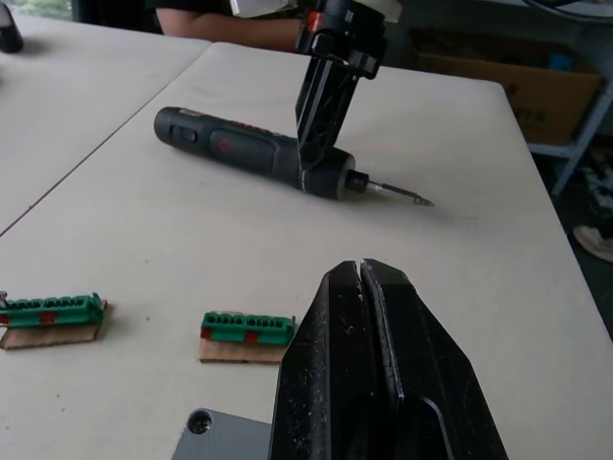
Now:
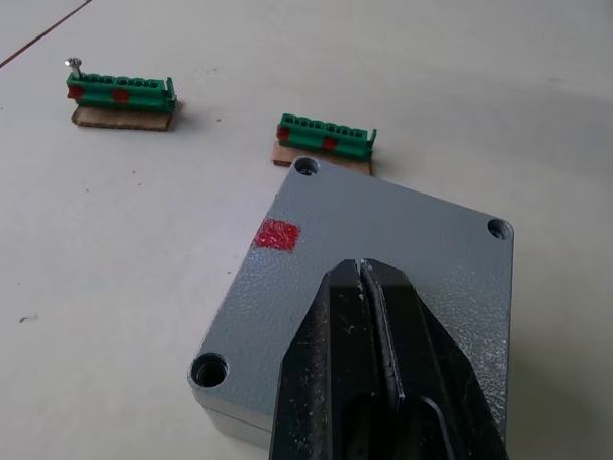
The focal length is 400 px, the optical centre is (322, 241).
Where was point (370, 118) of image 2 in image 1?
[295, 292]
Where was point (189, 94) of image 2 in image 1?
[119, 296]
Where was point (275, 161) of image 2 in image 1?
[201, 360]
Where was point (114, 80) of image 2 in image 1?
[41, 303]
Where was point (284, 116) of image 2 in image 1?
[206, 315]
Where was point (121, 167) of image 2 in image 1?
[46, 392]
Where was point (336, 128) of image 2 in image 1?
[256, 320]
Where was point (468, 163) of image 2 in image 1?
hidden
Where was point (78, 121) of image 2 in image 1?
[5, 346]
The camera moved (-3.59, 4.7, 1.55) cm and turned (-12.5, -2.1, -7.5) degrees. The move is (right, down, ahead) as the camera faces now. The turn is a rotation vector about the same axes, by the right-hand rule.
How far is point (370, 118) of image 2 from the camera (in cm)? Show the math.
In image 1: (295, 292)
Lens distortion: small
Corrected for the turn = (295, 292) rotated by (12.5, 2.1, 7.5) degrees = (309, 202)
Parallax in y = 202 - 118 = 84 px
Pixels from centre = 202 - 241 = -39 px
Depth = (focal length * move down - pixels from centre * move ahead) / parallax = (400 * 4.7 - (-39) * 1.55) / 84 = (1880 - (-60.45)) / 84 = 1940.45 / 84 = 23.1 cm
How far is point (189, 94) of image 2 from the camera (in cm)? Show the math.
In image 1: (119, 296)
Lens distortion: small
Corrected for the turn = (119, 296) rotated by (12.5, 2.1, 7.5) degrees = (137, 183)
Parallax in y = 183 - 94 = 89 px
Pixels from centre = 183 - 241 = -58 px
Depth = (focal length * move down - pixels from centre * move ahead) / parallax = (400 * 4.7 - (-58) * 1.55) / 89 = (1880 - (-89.9)) / 89 = 1969.9 / 89 = 22.1 cm
